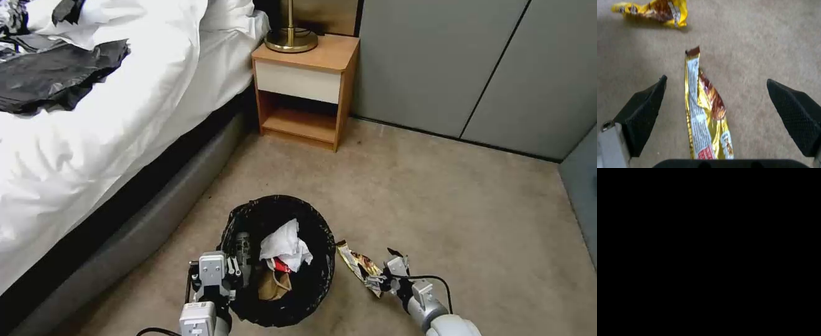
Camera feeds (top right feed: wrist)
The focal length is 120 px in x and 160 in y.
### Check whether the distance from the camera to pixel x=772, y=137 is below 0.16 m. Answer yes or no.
no

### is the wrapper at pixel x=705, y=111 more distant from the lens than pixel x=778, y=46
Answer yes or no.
no

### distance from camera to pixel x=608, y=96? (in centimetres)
Looks like 22.2 cm.

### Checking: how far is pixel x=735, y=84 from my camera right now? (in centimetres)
Pixel x=735, y=84 sits about 26.5 cm away.

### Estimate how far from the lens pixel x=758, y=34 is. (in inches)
Estimated at 13.8 in.

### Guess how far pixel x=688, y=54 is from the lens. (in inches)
Somewhere near 9.8 in.

